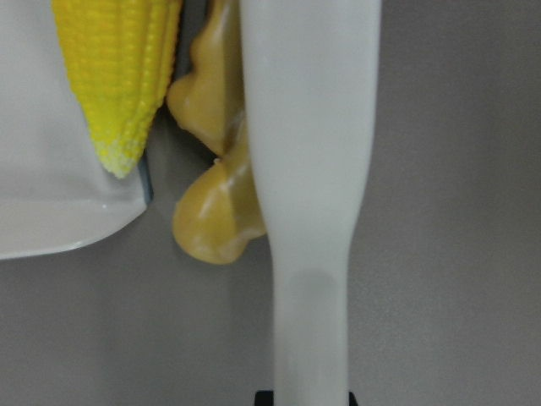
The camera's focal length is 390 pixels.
The actual distance between the surface at <123, 394> and the surface at <133, 33> is close to 8.4 in.
From the lens, the surface at <171, 325> is about 8.9 in away.
Depth comparison of the surface at <123, 394> and the surface at <56, 113>: the farther is the surface at <123, 394>.
The surface at <133, 33> is at a depth of 5.6 in.
Comparing the surface at <371, 264> and the surface at <241, 186>, the more distant object is the surface at <371, 264>.
The estimated depth of the surface at <172, 92> from the camera is 6.1 in.
Measured in 3D, the distance from the surface at <371, 264> to the surface at <172, 92> is 5.1 in.
